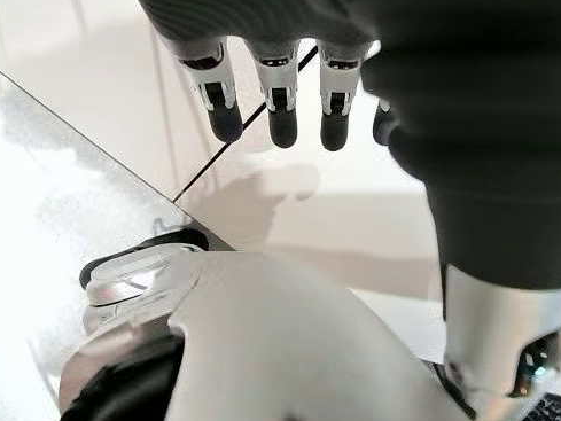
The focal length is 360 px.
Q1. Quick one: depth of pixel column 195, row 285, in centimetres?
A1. Looks like 12.4 cm.

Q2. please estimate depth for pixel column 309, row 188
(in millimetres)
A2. Pixel column 309, row 188 sits about 358 mm away.

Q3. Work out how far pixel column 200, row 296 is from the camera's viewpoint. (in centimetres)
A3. Close to 11.6 cm.

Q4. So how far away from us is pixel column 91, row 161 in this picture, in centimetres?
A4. 65.3 cm from the camera.

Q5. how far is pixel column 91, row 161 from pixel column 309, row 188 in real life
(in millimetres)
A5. My estimate is 465 mm.

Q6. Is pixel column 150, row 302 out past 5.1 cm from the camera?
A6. Yes.

